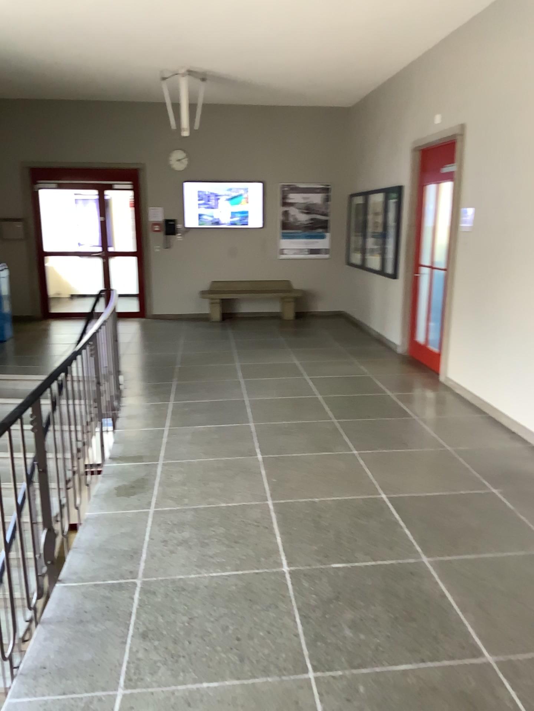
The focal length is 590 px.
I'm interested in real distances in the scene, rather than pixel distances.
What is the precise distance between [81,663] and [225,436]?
2378 mm

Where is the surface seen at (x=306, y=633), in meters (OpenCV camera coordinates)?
(0.16, 1.15, 2.37)

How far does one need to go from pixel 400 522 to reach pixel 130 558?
1.43 metres

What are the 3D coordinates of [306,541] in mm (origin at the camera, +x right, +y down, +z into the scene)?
(206, 998, 3029)

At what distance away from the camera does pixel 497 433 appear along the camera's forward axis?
453 cm

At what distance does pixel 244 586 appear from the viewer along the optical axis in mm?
2668

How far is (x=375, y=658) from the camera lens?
2234mm

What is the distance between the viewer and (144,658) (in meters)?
2.23

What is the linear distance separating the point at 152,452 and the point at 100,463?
15.5 inches

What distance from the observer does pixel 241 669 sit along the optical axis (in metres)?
2.19

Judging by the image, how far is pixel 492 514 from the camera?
10.8 feet

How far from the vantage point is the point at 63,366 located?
319 centimetres

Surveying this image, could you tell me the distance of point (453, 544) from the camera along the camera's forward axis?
299cm

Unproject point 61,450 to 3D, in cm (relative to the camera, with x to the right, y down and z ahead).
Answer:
(-104, 52, 300)

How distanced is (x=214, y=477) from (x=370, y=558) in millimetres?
1245

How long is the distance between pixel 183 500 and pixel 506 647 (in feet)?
6.14

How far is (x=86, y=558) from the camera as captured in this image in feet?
9.48
